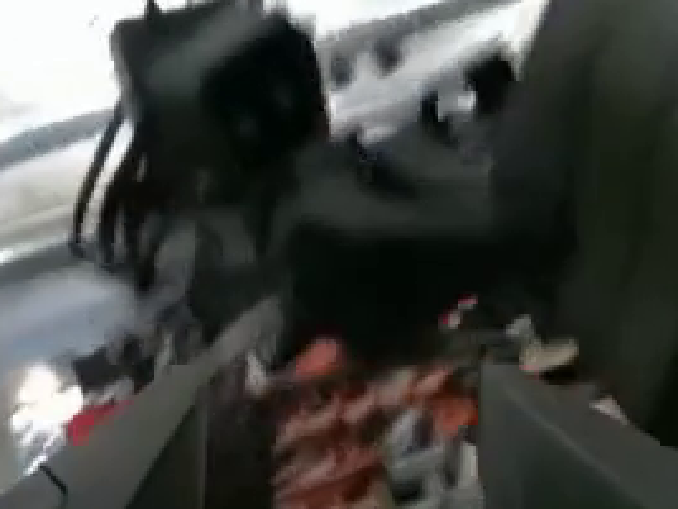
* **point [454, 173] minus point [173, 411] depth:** 18.3 cm
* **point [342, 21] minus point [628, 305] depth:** 400.1 cm
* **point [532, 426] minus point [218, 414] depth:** -16.3 cm
